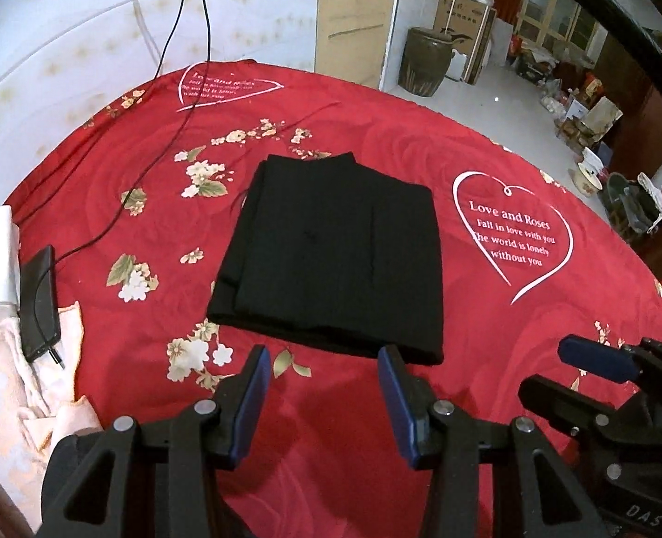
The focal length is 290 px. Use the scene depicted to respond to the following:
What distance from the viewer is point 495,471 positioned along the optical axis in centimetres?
6.0

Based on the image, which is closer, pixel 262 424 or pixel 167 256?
pixel 262 424

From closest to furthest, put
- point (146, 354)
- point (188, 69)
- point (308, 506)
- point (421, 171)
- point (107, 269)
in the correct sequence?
point (308, 506), point (146, 354), point (107, 269), point (421, 171), point (188, 69)

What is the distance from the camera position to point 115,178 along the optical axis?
12.26 inches

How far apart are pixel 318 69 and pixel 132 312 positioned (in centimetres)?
108.9

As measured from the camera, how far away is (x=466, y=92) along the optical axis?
1963 mm

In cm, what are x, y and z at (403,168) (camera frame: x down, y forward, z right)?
(-13.5, 36.1, 9.8)

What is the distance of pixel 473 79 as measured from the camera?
6.788 ft

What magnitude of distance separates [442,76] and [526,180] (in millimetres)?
1766

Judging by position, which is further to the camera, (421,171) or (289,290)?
(421,171)

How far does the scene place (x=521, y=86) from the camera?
2587 millimetres

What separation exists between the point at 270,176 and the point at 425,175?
20.6cm

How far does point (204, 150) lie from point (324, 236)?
0.236 metres

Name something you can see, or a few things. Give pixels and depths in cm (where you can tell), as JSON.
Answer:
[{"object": "black pants", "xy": [336, 255], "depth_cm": 25.4}, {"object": "dark jar", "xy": [422, 62], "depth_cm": 149.0}, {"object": "red flowered bedsheet", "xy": [141, 181], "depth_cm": 31.5}, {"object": "black phone", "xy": [38, 302]}]

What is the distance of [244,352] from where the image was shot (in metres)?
0.229

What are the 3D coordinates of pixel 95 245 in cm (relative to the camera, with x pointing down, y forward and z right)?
(-3.2, 26.3, -28.9)

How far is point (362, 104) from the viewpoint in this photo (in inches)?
17.84

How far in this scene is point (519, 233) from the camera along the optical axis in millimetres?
325
